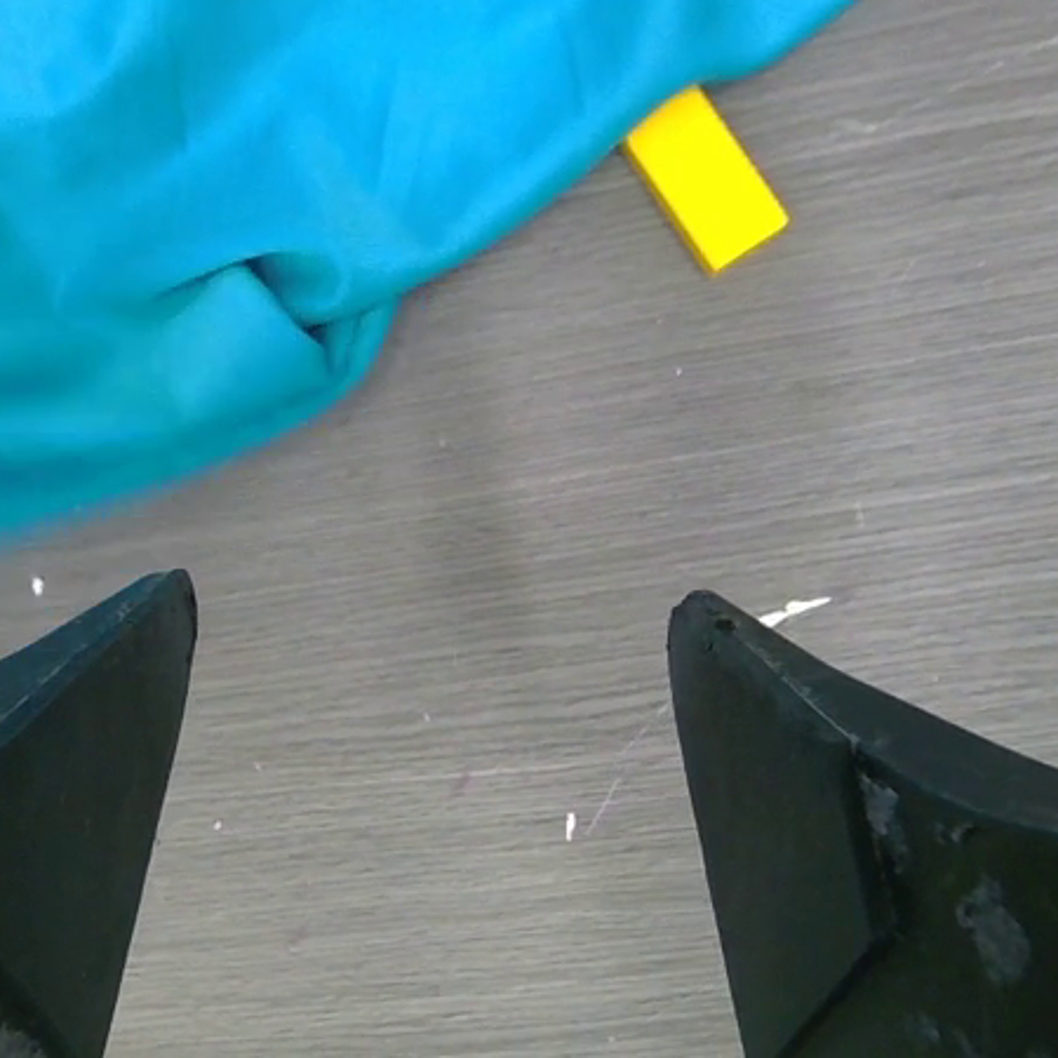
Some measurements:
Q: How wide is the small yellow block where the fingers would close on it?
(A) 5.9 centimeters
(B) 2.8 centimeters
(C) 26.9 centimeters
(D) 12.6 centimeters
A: B
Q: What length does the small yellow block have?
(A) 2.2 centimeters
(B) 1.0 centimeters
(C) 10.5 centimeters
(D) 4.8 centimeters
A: D
